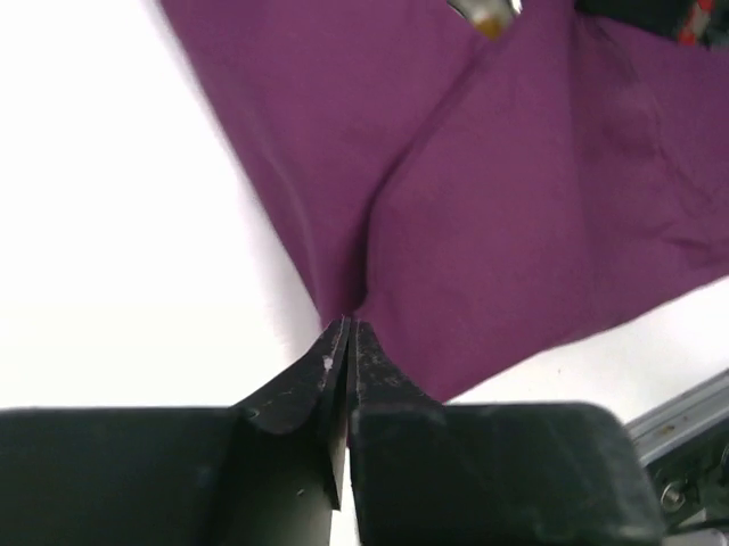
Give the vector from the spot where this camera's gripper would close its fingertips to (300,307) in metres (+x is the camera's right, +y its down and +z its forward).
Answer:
(-0.037, 0.002, 0.136)

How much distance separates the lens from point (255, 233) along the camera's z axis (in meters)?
0.27

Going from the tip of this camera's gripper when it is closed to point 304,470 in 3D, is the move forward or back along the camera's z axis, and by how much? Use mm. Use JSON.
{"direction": "back", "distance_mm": 81}

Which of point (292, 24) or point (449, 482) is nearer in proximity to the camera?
point (449, 482)

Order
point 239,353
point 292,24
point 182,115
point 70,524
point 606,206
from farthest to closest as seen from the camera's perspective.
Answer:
point 606,206 → point 239,353 → point 182,115 → point 292,24 → point 70,524

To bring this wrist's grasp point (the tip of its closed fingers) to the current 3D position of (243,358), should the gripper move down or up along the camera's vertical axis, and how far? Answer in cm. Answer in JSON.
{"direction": "down", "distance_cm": 3.4}

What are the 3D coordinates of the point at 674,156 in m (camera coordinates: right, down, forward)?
(0.239, -0.096, 0.343)

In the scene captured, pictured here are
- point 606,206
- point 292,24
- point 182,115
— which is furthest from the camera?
point 606,206

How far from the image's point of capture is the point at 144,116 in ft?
0.80

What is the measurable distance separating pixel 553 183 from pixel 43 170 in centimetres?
28.8

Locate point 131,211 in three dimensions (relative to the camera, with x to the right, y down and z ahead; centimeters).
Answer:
(-13.2, -3.8, 24.8)

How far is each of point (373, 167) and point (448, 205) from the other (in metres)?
0.05

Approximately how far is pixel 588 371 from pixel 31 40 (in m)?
0.43

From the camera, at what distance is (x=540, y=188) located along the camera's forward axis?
10.72 inches

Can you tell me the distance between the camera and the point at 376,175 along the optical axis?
247mm

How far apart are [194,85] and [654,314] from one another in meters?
0.39

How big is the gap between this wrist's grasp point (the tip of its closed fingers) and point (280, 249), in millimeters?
140

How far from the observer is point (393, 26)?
0.24 meters

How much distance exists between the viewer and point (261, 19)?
22.1 cm

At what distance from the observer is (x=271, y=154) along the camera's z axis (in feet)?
0.78

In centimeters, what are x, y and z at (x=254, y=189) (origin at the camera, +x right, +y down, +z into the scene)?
(-6.6, -5.2, 25.9)

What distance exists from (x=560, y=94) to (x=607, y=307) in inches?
6.32

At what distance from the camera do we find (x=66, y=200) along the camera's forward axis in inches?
9.33

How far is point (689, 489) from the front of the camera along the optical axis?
40.5 centimetres

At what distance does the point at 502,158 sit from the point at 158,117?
198 millimetres

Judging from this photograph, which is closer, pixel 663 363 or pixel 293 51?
pixel 293 51

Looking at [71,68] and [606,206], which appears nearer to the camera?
[71,68]
